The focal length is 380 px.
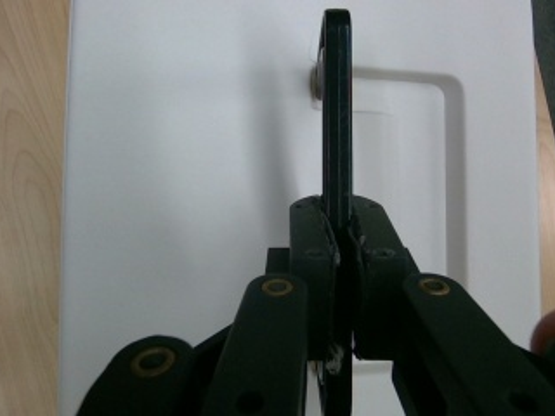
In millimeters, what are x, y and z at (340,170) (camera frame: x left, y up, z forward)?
(-17, 10, 97)

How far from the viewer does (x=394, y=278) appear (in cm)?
7.6

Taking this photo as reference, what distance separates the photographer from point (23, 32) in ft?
0.929

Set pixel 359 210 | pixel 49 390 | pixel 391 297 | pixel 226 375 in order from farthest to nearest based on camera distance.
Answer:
pixel 49 390 → pixel 359 210 → pixel 391 297 → pixel 226 375

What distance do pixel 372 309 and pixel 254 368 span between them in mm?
33

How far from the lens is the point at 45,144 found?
0.929 ft

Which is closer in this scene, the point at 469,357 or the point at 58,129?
the point at 469,357

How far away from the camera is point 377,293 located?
7.7cm

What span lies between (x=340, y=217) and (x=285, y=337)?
4.3 cm

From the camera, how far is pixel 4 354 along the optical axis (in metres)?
0.273

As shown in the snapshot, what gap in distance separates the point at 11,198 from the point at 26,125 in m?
0.053

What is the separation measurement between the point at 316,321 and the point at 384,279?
0.017 metres

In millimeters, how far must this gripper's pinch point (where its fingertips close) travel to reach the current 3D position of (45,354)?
263

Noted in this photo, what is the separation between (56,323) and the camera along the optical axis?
0.279 meters

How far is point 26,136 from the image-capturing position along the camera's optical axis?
281 mm

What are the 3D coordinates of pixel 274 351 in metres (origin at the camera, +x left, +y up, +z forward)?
(0.000, -0.022, 0.058)

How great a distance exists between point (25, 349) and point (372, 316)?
289mm

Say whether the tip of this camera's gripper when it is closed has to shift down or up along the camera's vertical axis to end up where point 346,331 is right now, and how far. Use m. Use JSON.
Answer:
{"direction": "down", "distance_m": 0.021}

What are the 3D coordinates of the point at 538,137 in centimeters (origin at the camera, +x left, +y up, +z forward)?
(-26.4, 7.1, 36.1)

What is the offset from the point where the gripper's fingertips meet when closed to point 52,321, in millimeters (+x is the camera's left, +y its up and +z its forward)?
(177, -73, 167)

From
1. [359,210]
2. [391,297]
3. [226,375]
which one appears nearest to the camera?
[226,375]

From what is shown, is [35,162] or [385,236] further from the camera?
[35,162]

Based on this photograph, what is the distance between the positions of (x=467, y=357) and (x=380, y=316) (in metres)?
0.025

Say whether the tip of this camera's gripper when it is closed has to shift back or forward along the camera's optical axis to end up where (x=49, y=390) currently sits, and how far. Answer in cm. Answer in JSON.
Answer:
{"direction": "forward", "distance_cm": 16.5}

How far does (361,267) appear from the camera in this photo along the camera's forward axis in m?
0.079

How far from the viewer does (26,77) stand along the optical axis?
0.283 metres

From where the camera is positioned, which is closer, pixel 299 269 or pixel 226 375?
pixel 226 375
